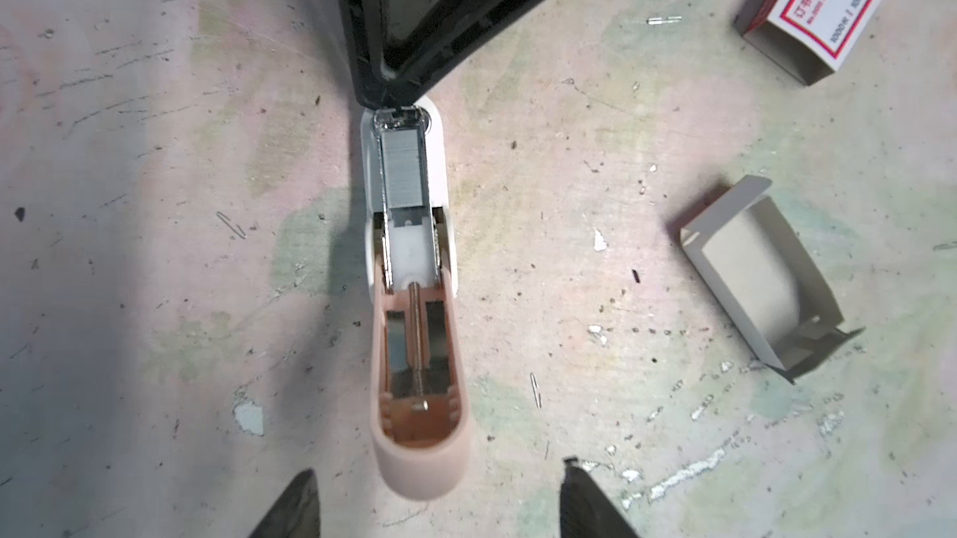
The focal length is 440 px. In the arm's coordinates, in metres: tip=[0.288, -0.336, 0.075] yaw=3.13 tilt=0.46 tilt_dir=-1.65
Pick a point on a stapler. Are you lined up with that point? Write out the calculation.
Stapler: pixel (415, 272)
Where the gripper would land: (426, 384)
Offset right in the picture ≈ -0.003 m
Offset up in the picture ≈ 0.040 m
Picture right, in the arm's axes = (cos(yaw), sin(yaw)) = (cos(3.13), sin(3.13)) = (-1.000, 0.012)
Picture up, in the arm's axes = (-sin(yaw), cos(yaw)) = (-0.012, -1.000)
Move = offset right × picture right + offset up × picture up = -0.003 × (-1.000, 0.012) + 0.040 × (-0.012, -1.000) = (0.003, -0.040) m
Target = tip + move = (0.288, -0.336) + (0.003, -0.040) = (0.291, -0.376) m
Length of the move = √(0.003² + (-0.040)²) = 0.040 m
Lined up (within 0.02 m)? 0.040 ≥ 0.02, so no
